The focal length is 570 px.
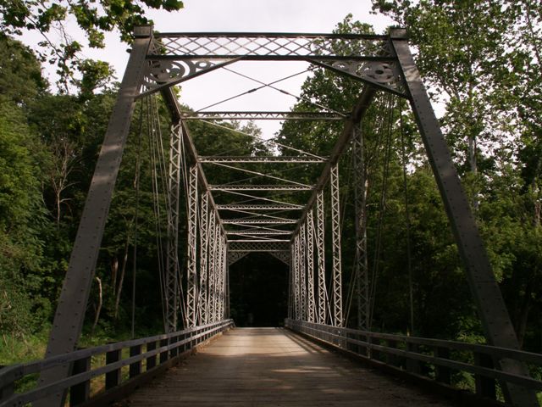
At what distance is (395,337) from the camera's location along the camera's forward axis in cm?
877

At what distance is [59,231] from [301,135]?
14532 mm

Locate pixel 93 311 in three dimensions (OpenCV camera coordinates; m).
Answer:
(-10.39, 6.32, 33.34)

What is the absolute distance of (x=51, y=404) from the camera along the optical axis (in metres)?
5.08

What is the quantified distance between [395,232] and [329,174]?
4445 mm

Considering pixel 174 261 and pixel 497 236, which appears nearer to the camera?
pixel 174 261

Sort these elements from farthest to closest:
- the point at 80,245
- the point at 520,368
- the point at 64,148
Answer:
the point at 64,148, the point at 80,245, the point at 520,368

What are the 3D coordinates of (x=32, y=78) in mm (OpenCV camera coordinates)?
(-3661, -1918, 8742)

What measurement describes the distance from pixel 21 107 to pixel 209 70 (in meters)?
29.7

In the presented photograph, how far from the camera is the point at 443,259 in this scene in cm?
2034

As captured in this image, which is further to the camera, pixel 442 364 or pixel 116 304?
pixel 116 304

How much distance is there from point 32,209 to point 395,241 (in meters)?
17.2

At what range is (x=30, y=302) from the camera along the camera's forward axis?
25172 millimetres

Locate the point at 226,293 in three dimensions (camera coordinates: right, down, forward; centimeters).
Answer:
(-352, 713, 4503)

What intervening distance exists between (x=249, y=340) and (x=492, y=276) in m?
16.4

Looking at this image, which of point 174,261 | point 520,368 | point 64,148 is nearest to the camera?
point 520,368

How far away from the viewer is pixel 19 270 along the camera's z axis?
25.0 metres

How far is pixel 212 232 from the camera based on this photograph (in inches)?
1209

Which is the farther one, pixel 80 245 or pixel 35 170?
pixel 35 170

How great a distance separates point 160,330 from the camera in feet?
119

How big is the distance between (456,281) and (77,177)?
2459 centimetres

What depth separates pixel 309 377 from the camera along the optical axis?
29.4 ft

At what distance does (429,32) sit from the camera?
69.8 ft
